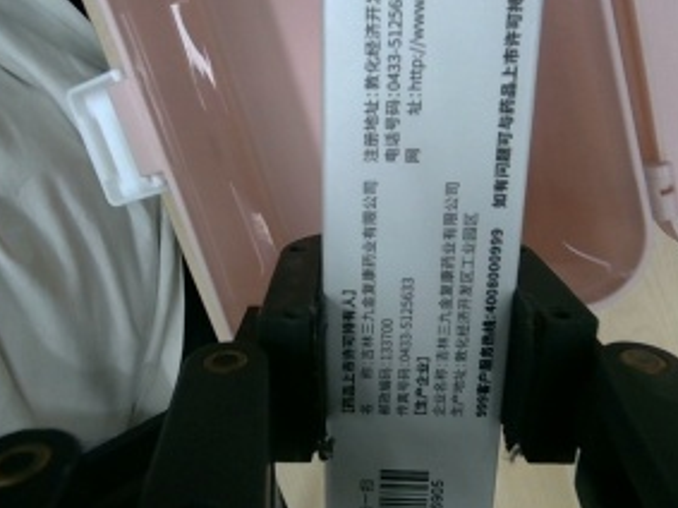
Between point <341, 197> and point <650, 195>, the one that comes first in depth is point <341, 197>.
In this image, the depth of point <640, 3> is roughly 17 cm.
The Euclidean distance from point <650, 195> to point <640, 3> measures 7 cm.
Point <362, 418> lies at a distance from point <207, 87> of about 25 cm.
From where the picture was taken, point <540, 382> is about 8 cm away.
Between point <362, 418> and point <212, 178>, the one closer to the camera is point <362, 418>.
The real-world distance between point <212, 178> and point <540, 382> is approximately 17 cm.
